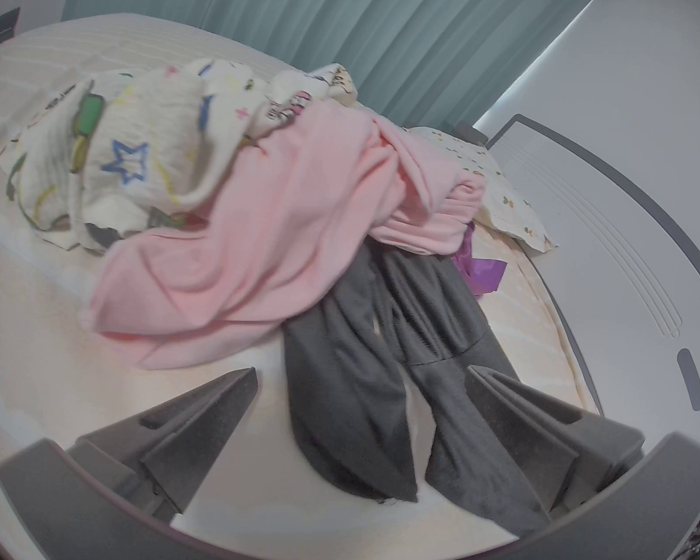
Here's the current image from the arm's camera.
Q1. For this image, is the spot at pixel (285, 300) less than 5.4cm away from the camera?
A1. no

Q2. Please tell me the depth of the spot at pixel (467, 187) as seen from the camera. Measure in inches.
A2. 6.6in

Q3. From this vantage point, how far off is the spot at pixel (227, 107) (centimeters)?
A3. 8.8cm

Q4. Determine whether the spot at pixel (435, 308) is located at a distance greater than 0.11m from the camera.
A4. yes

